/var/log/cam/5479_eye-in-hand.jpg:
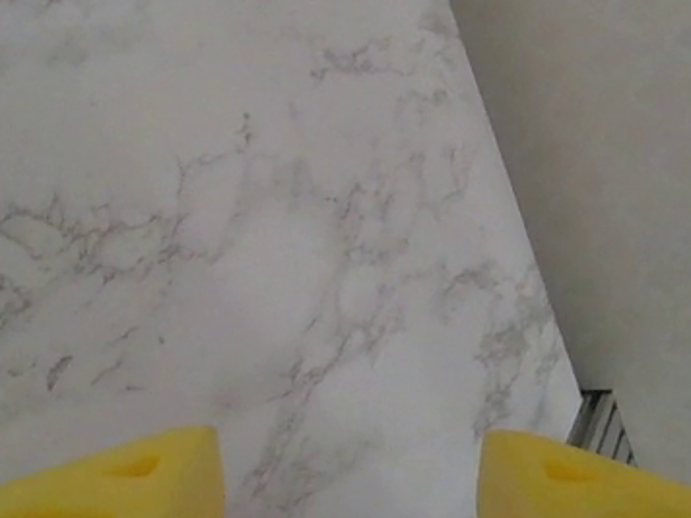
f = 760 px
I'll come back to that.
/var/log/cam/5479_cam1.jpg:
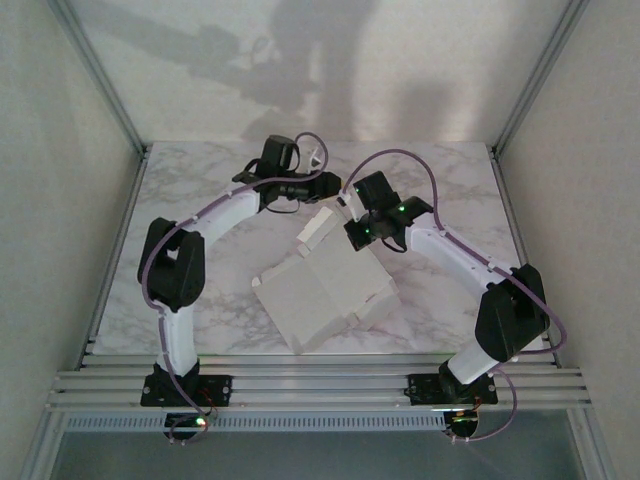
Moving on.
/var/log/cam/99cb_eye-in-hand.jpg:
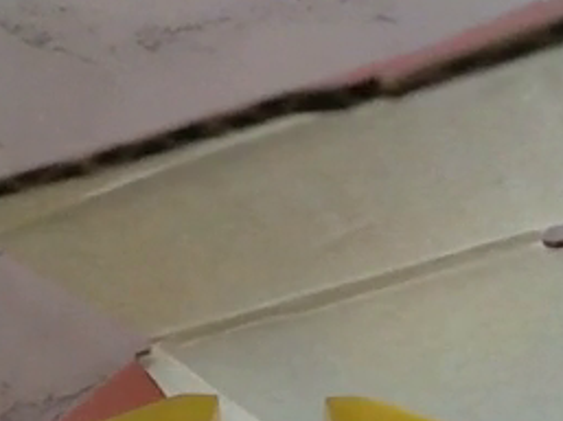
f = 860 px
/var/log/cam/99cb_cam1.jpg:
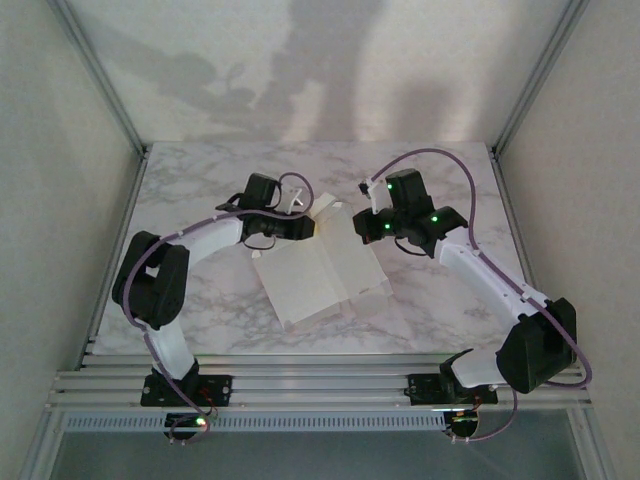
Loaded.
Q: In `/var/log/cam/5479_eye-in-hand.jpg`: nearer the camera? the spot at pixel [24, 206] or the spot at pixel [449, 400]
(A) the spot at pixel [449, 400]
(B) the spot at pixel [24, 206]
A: B
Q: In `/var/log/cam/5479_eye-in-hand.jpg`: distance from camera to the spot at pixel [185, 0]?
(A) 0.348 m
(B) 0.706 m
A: A
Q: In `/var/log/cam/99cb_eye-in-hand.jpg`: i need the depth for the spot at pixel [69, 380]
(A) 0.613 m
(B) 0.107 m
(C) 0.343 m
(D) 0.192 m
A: D
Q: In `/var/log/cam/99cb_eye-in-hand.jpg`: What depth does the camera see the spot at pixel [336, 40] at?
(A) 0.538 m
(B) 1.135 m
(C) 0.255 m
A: C
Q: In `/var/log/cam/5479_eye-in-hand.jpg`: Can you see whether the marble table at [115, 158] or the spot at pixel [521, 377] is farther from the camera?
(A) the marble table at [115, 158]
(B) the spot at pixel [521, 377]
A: B
